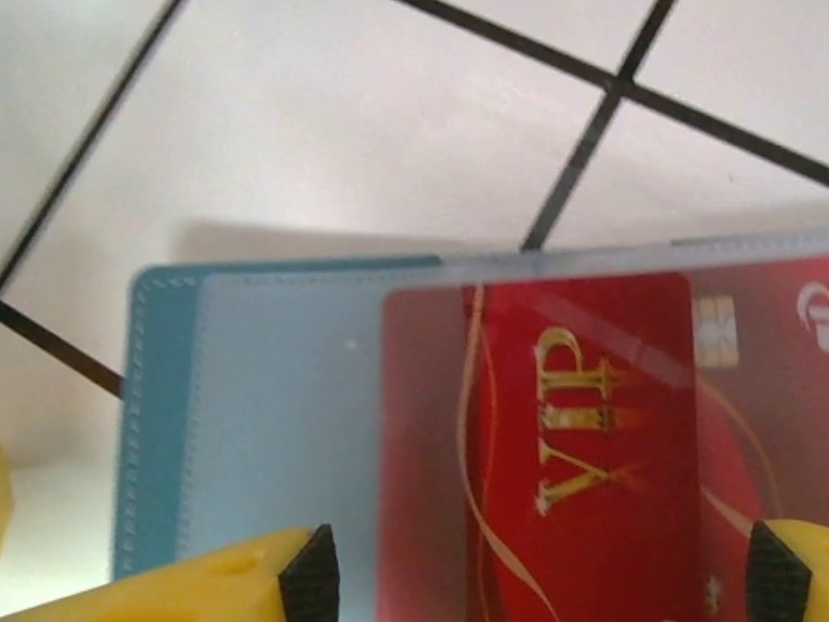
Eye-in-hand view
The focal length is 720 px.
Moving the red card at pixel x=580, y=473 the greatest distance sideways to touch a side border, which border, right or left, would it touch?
left

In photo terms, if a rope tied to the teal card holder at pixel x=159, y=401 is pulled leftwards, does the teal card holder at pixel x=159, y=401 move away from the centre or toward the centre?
away from the centre

